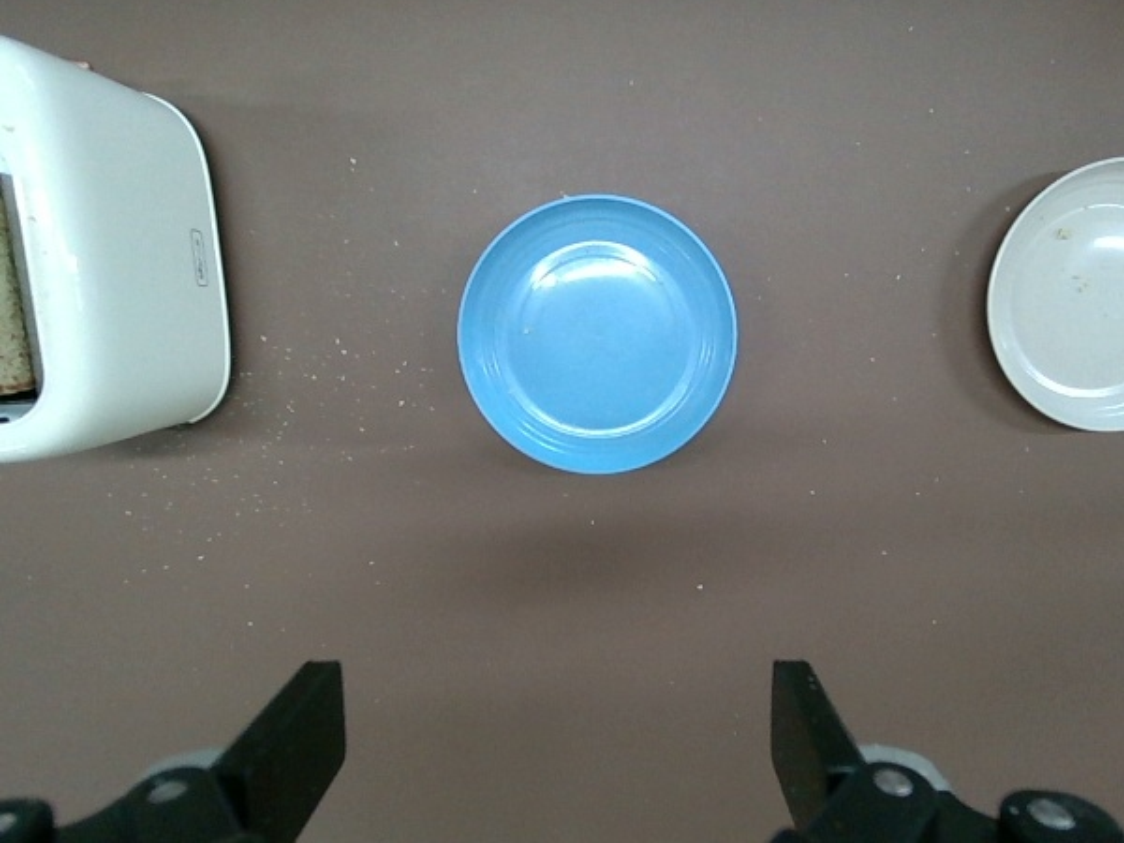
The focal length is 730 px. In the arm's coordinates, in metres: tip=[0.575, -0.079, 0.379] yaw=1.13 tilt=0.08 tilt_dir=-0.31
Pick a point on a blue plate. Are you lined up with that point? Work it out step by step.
Blue plate: at (596, 319)
Where the gripper would land: (586, 398)
Offset right in the image ≈ 0.009 m
Offset up in the image ≈ 0.058 m
Image right, in the arm's axes = (cos(yaw), sin(yaw)) = (cos(1.13), sin(1.13)) = (0.427, 0.904)
Image up, in the arm's axes = (-sin(yaw), cos(yaw)) = (-0.904, 0.427)
Move = offset right × image right + offset up × image up = 0.009 × (0.427, 0.904) + 0.058 × (-0.904, 0.427) = (-0.049, 0.033) m
Goal = tip + move = (0.575, -0.079) + (-0.049, 0.033) = (0.526, -0.046) m
Distance to move = √((-0.049)² + 0.033²) = 0.059 m
Lined up (within 0.02 m)? 0.059 ≥ 0.02, so no
